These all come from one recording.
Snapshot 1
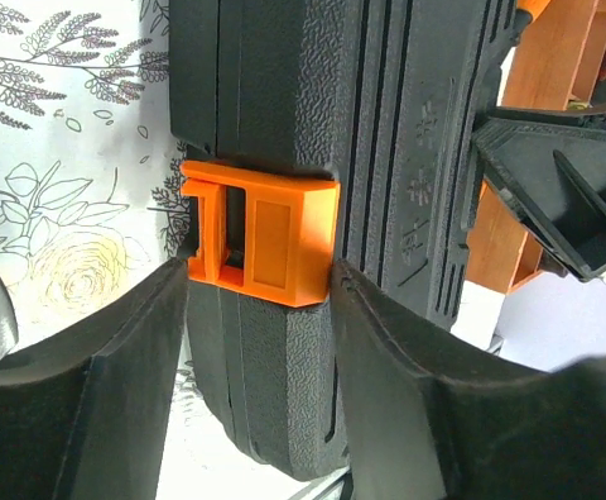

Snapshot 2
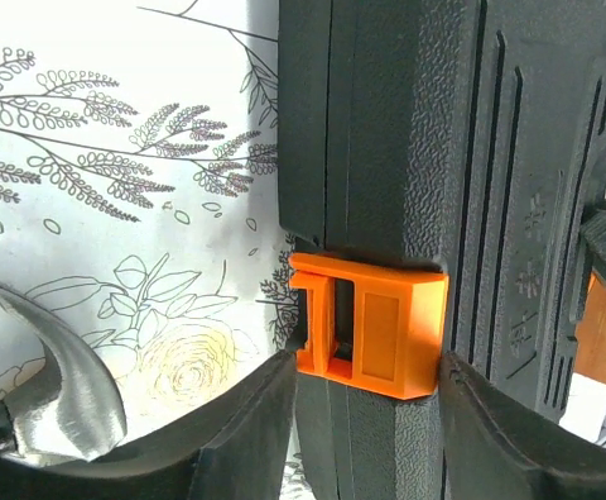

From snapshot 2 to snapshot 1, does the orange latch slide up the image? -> Yes
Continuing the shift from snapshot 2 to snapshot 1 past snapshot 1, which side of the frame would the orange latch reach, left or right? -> Left
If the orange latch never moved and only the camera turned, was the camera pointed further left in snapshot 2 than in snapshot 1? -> Yes
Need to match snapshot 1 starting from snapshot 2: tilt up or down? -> Down
